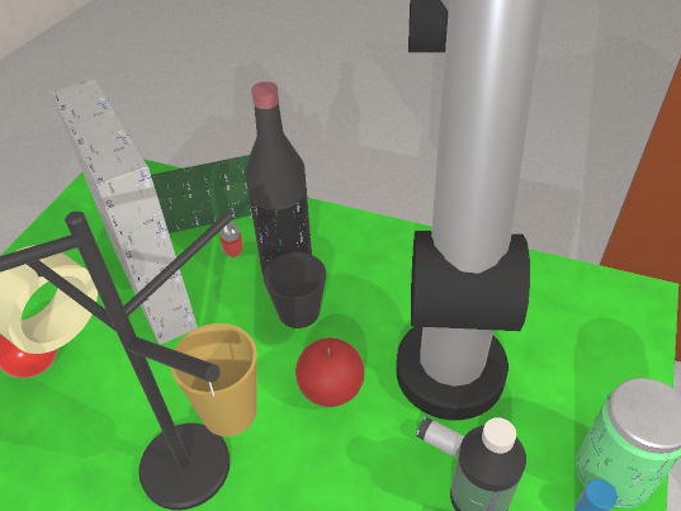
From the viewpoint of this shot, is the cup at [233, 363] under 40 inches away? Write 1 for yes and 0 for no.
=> 1
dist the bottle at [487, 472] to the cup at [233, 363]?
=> roughly 10.3 inches
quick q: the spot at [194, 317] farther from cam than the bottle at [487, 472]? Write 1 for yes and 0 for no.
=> 1
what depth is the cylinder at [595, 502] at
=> roughly 26.3 inches
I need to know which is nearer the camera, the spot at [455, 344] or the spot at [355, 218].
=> the spot at [455, 344]
